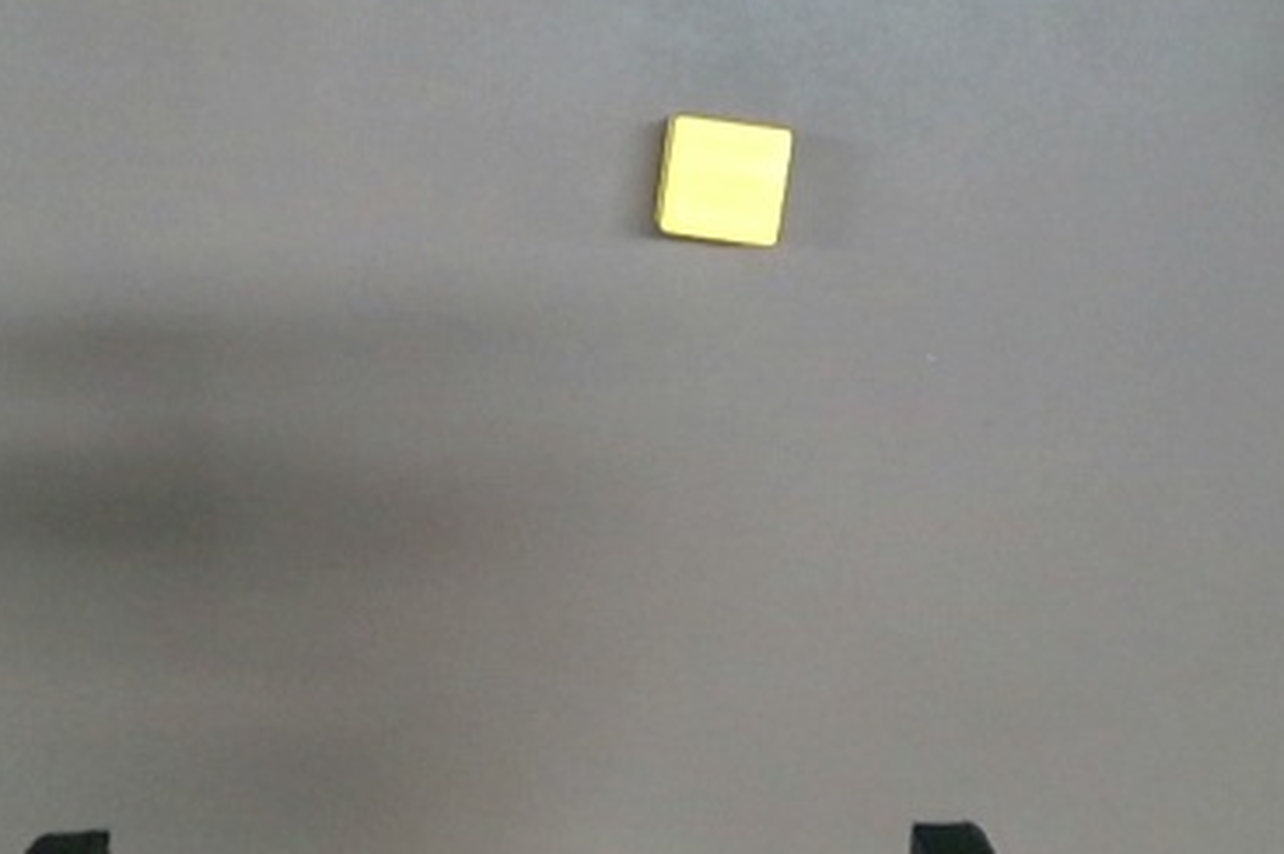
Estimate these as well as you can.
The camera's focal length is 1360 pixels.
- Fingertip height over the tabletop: 18.6 in
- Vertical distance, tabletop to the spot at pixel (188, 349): 0.0 in
